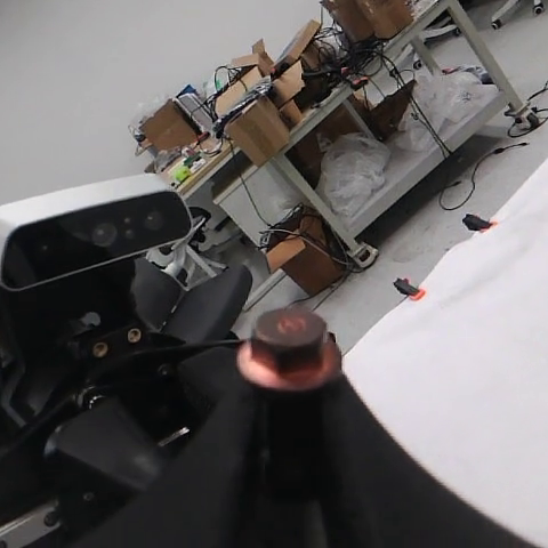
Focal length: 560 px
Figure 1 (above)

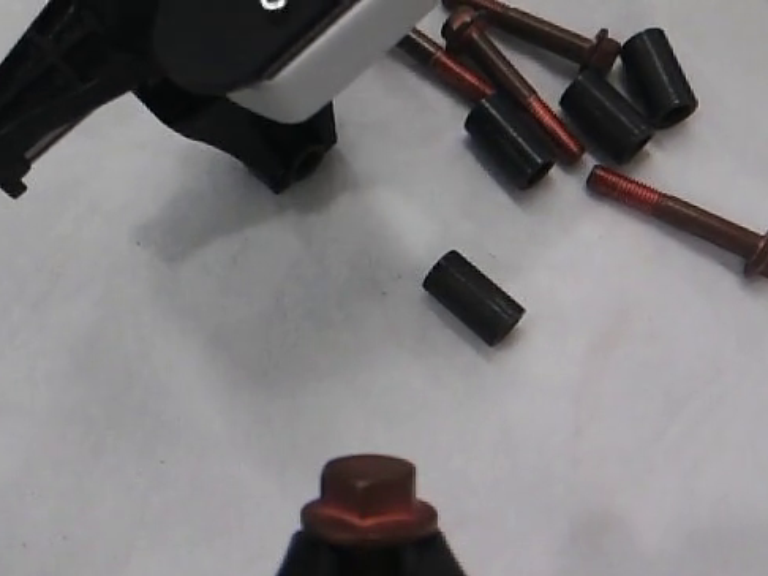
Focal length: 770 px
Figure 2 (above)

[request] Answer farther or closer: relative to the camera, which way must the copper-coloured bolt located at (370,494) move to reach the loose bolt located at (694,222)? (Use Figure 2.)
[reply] farther
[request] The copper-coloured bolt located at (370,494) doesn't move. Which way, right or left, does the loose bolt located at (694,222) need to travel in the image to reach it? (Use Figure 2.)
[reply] left
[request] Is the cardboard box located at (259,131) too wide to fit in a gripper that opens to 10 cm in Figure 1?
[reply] Yes.
